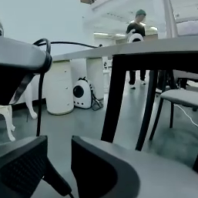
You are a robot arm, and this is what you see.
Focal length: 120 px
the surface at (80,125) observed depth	129 centimeters
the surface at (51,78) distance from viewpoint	131 centimeters
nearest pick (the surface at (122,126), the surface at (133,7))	the surface at (122,126)
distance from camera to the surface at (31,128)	115 centimeters
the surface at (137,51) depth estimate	16 centimeters
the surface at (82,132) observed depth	117 centimeters
